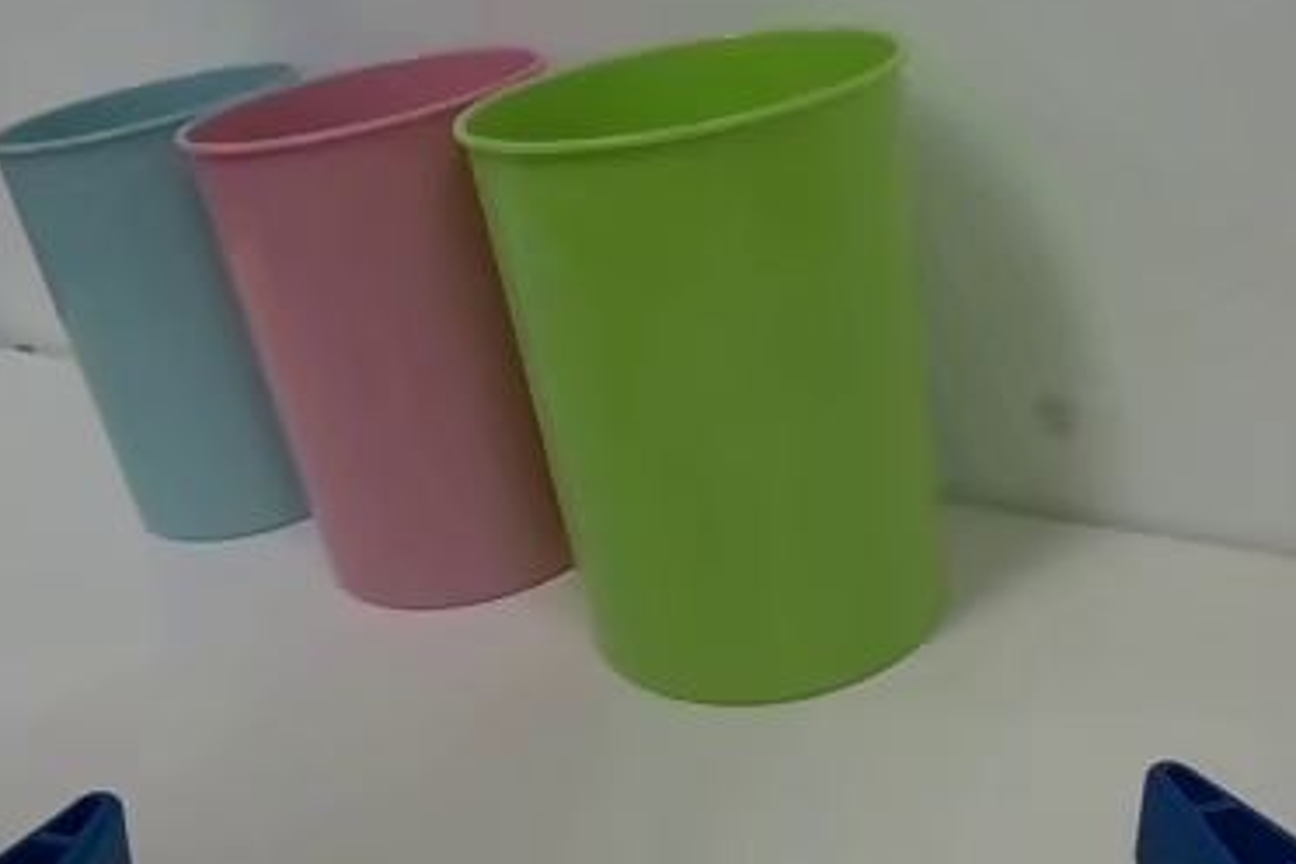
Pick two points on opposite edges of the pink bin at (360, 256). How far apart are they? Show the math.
Physical span ~ 26.4 cm
Edges: (356, 72), (454, 603)
Span in the image = sqrt((454 - 356)**2 + (603 - 72)**2) = 540 px
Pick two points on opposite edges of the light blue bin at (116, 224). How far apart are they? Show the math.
Physical span ~ 25.1 cm
Edges: (142, 84), (153, 527)
Span in the image = sqrt((153 - 142)**2 + (527 - 84)**2) = 443 px
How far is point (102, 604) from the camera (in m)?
0.689
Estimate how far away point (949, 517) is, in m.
0.614
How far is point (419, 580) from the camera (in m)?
0.617
